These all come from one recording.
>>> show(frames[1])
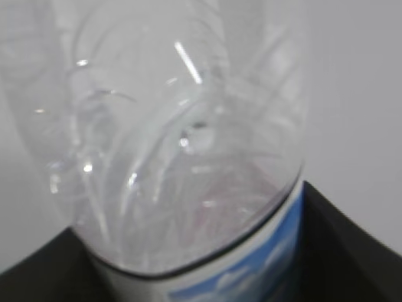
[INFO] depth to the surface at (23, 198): 10 inches
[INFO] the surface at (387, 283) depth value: 3 inches
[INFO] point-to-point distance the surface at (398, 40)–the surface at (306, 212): 11 inches
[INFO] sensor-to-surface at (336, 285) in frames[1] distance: 3 inches
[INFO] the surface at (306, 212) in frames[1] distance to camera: 4 inches
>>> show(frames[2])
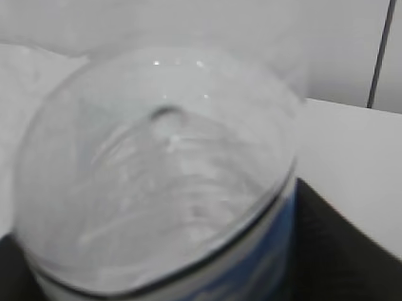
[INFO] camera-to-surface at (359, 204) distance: 12 inches
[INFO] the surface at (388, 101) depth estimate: 14 inches
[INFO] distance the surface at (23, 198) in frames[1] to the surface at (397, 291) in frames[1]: 10 inches
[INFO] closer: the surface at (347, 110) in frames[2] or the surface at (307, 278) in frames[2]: the surface at (307, 278) in frames[2]
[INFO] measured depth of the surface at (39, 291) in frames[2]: 3 inches
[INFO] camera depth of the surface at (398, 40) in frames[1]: 13 inches
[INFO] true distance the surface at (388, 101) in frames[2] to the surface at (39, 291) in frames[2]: 13 inches
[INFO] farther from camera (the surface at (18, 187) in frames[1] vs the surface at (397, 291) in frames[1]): the surface at (18, 187) in frames[1]
